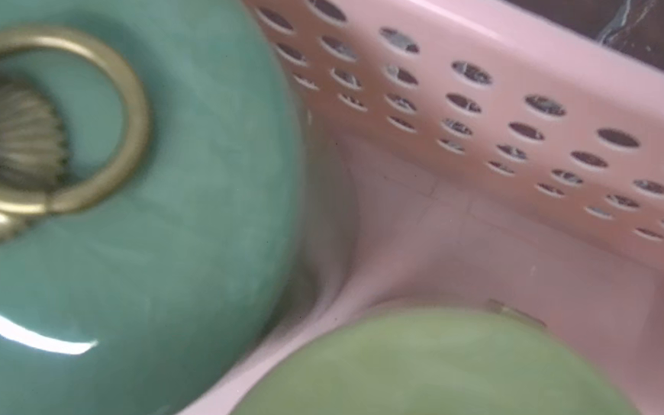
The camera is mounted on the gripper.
Hey, which is nearer the camera, the spot at <619, 276> or the spot at <449, 17>? Answer: The spot at <449, 17> is closer to the camera.
If I'm looking through this camera, how far away is the spot at <79, 77>? (in cm) Answer: Maybe 7.7 cm.
Need depth of the spot at <170, 288> from the camera. (in cm) Answer: Roughly 7.8 cm from the viewpoint.
Depth to the spot at <484, 393>, please. (in cm) Answer: It's roughly 6.8 cm from the lens.
The spot at <216, 91> — depth? (in cm) Answer: The depth is 7.9 cm.
Checking: how far is the spot at <185, 104> from my camera right now? (in cm) Answer: I'd say 7.8 cm.
